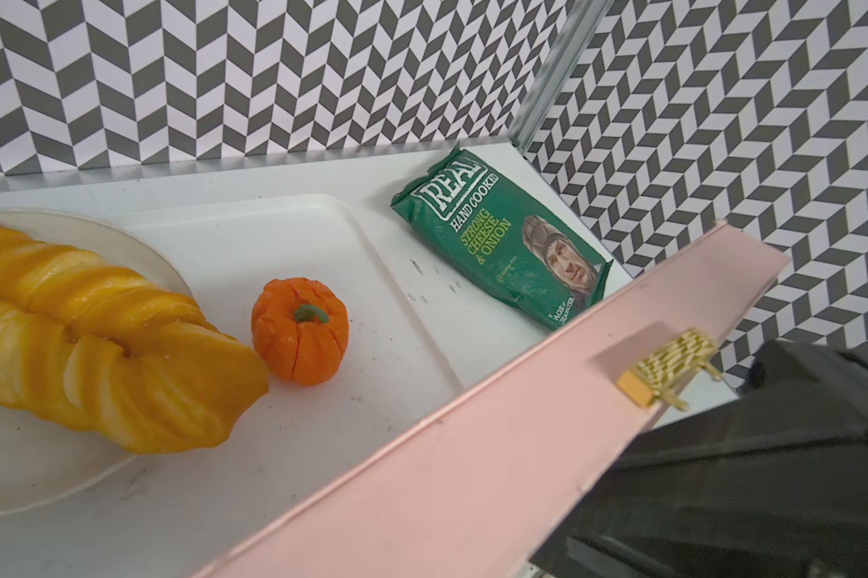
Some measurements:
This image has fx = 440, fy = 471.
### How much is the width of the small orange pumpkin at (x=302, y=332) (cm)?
7.0

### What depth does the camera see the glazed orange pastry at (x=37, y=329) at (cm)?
23.7

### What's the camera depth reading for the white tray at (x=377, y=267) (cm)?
44.1

